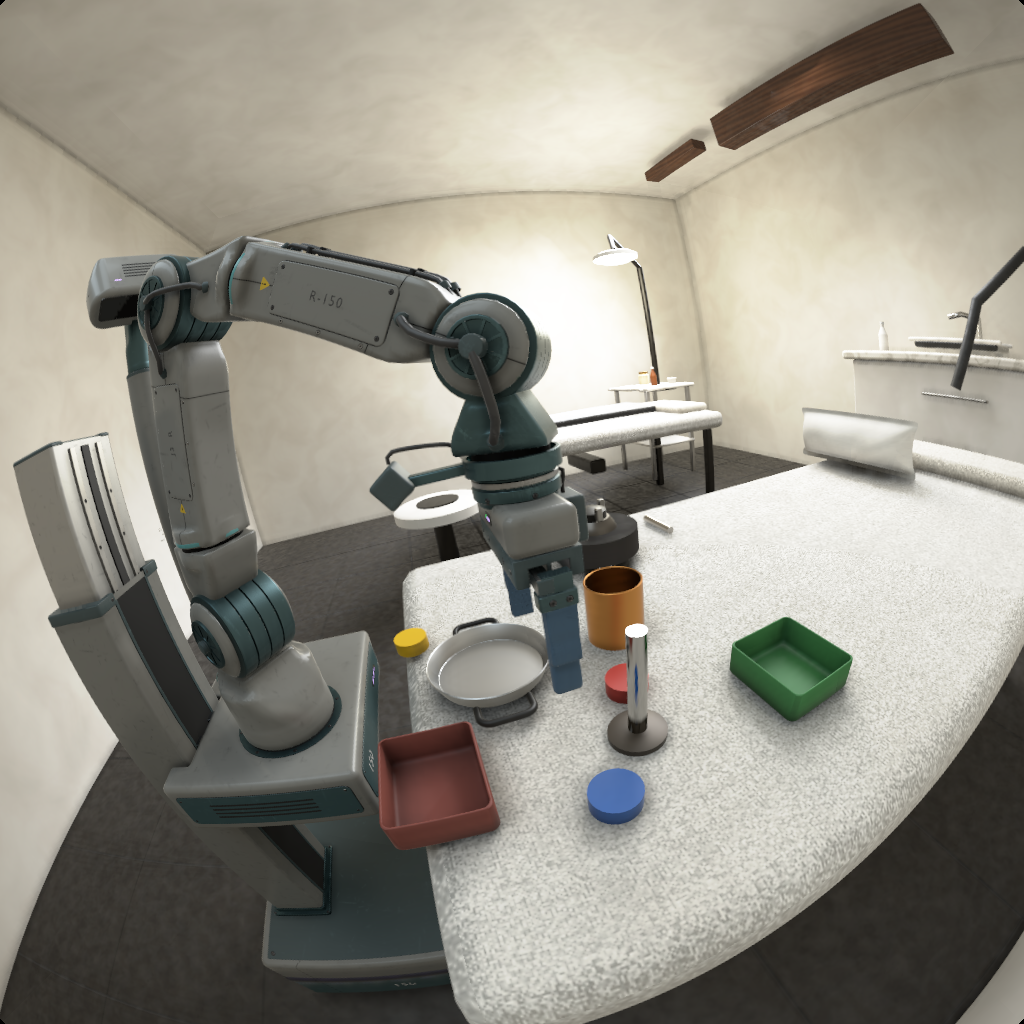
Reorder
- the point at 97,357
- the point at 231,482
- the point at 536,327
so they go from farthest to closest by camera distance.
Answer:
1. the point at 97,357
2. the point at 231,482
3. the point at 536,327

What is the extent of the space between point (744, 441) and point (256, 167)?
5.405m

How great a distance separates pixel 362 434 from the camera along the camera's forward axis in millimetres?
4028

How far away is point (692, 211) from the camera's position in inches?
155.12

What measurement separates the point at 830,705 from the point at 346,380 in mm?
4267

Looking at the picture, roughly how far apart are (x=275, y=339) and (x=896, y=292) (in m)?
5.437

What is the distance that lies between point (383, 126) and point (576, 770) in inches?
141.17

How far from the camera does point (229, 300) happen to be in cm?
28.8

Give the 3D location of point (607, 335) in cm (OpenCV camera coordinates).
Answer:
(103.7, -191.7, 437.6)

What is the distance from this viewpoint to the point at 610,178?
11.614ft

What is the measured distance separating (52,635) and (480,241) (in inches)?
180.24

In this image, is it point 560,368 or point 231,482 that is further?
point 560,368

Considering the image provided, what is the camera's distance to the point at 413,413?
4.103 metres

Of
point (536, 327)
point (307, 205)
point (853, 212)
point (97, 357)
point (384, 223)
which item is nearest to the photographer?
point (536, 327)

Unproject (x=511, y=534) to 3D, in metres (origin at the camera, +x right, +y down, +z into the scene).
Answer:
(0.000, 0.013, 0.257)

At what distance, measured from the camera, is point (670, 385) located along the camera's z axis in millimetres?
3462

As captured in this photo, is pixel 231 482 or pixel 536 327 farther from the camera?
pixel 231 482

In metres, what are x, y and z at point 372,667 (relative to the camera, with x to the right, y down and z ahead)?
(-0.236, 0.264, 0.678)

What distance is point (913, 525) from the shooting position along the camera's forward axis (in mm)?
706

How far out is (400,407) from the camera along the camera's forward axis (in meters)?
4.056

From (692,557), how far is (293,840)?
971 millimetres

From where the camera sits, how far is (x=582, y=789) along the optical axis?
14.86 inches

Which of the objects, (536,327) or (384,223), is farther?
(384,223)
